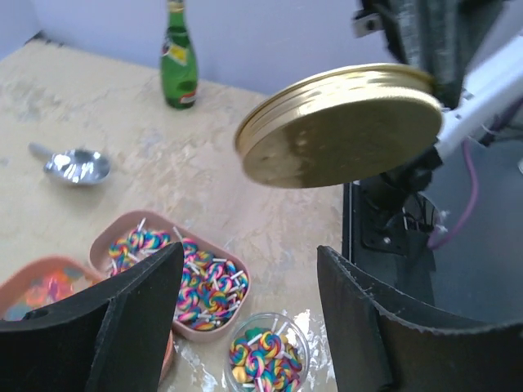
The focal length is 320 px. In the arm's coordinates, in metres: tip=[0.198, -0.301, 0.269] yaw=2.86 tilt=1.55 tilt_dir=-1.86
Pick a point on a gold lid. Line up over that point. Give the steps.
Gold lid: at (343, 126)
Going straight down, the gripper lands at: (230, 370)
Gap right in the image ≈ 0.027 m
Gap up in the image ≈ 0.012 m
Image right, in the arm's axes = (cos(yaw), sin(yaw)) = (cos(2.86), sin(2.86)) = (-0.961, 0.278)
Image up, in the arm's axes = (-sin(yaw), cos(yaw)) = (-0.278, -0.961)
Move = gap right × image right + gap up × image up = 0.027 × (-0.961, 0.278) + 0.012 × (-0.278, -0.961) = (-0.029, -0.004) m
Goal = tip + move = (0.198, -0.301) + (-0.029, -0.004) = (0.169, -0.305) m
Distance to move = √((-0.029)² + (-0.004)²) = 0.029 m
Lined up to begin with (within 0.02 m)? 0.029 ≥ 0.02, so no
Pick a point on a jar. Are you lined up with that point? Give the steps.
Jar: at (304, 347)
Going straight down, the gripper lands at: (230, 370)
Gap right in the image ≈ 0.077 m
Gap up in the image ≈ 0.021 m
Image right, in the arm's axes = (cos(yaw), sin(yaw)) = (cos(2.86), sin(2.86)) = (-0.961, 0.278)
Image up, in the arm's axes = (-sin(yaw), cos(yaw)) = (-0.278, -0.961)
Move = gap right × image right + gap up × image up = 0.077 × (-0.961, 0.278) + 0.021 × (-0.278, -0.961) = (-0.080, 0.001) m
Goal = tip + move = (0.198, -0.301) + (-0.080, 0.001) = (0.118, -0.300) m
Distance to move = √((-0.080)² + 0.001²) = 0.080 m
Lined up (within 0.02 m)? 0.080 ≥ 0.02, so no
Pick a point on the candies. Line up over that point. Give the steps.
Candies: at (200, 278)
Going straight down, the gripper lands at: (230, 370)
Gap right in the image ≈ -0.043 m
Gap up in the image ≈ 0.102 m
Image right, in the arm's axes = (cos(yaw), sin(yaw)) = (cos(2.86), sin(2.86)) = (-0.961, 0.278)
Image up, in the arm's axes = (-sin(yaw), cos(yaw)) = (-0.278, -0.961)
Move = gap right × image right + gap up × image up = -0.043 × (-0.961, 0.278) + 0.102 × (-0.278, -0.961) = (0.013, -0.110) m
Goal = tip + move = (0.198, -0.301) + (0.013, -0.110) = (0.211, -0.411) m
Distance to move = √(0.013² + (-0.110)²) = 0.111 m
Lined up to begin with (within 0.02 m)? 0.111 ≥ 0.02, so no
